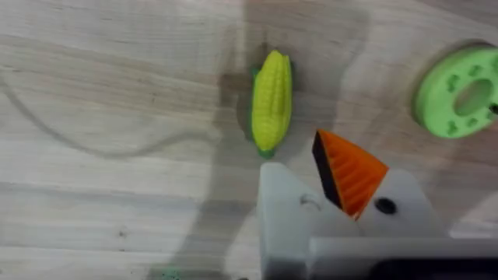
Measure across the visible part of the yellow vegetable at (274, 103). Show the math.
True size ~ 3.3 cm
Opposite edges: (252, 102), (292, 104)
Size in pixels = sqrt((292 - 252)**2 + (104 - 102)**2) = 40 px
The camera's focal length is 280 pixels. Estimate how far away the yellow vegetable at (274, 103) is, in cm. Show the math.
Distance = focal length * true size / size in pixels = 280 * 3.3 / 40 = 23.1 cm
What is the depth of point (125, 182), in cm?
26.5
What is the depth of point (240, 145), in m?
0.267
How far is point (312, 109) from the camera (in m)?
0.263
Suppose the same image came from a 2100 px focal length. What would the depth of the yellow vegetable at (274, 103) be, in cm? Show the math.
Distance = focal length * true size / size in pixels = 2100 * 3.3 / 40 = 173.2 cm
